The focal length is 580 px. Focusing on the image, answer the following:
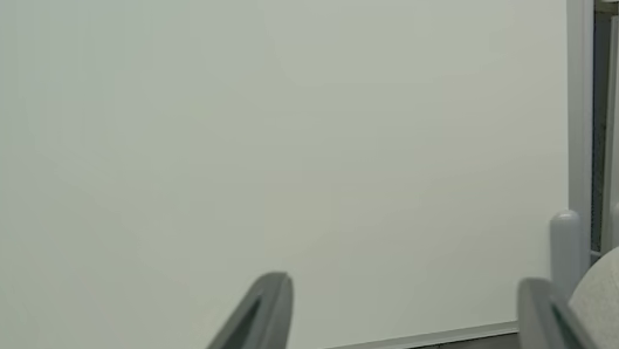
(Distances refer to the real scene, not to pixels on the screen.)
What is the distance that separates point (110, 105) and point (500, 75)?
44.8cm

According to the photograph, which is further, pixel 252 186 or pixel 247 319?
pixel 252 186

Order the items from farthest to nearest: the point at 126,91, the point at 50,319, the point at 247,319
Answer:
the point at 50,319 → the point at 126,91 → the point at 247,319

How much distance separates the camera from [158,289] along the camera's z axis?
0.799 meters

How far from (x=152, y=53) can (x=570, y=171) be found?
506 millimetres

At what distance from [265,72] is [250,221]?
0.187m

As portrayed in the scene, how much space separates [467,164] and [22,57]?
20.33 inches

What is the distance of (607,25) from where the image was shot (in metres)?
0.627

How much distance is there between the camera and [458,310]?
76.3 centimetres

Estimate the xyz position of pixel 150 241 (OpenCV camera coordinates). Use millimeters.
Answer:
(-201, 89, 774)

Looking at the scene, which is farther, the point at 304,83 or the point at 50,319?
the point at 50,319

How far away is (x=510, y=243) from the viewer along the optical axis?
28.34 inches

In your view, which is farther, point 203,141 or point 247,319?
point 203,141

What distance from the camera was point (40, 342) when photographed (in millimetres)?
850

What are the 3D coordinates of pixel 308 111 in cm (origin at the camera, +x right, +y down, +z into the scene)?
(0.1, -7.1, 69.4)

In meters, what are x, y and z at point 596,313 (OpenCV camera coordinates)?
(0.209, 0.100, 0.383)

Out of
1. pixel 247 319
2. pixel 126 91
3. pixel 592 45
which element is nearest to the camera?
pixel 247 319

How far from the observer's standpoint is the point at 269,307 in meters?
0.096

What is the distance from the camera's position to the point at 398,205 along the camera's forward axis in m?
0.719

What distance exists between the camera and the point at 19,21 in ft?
2.296

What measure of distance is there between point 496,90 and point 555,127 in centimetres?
8.6

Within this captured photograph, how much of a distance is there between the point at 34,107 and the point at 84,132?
0.059m

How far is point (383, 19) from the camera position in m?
0.650
